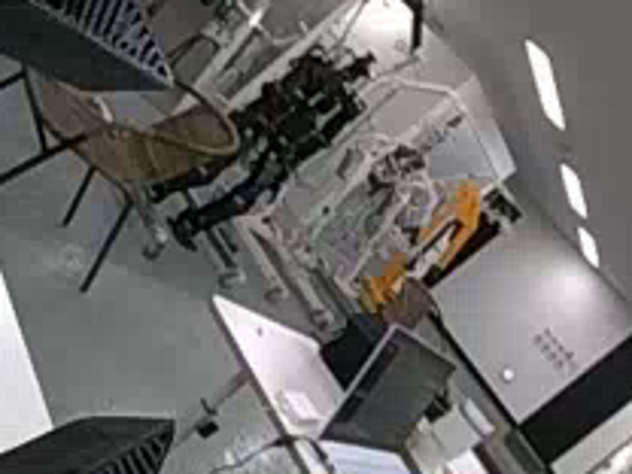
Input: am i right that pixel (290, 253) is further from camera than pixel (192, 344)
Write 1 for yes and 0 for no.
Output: 1
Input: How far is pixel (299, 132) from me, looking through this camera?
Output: 3.46m
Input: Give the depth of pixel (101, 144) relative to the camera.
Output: 2.08m
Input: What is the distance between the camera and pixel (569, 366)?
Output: 7.73m
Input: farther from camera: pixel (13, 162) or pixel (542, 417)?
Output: pixel (542, 417)
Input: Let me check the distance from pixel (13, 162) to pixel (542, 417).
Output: 6.84m
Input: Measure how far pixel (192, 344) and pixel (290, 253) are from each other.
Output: 2.30m
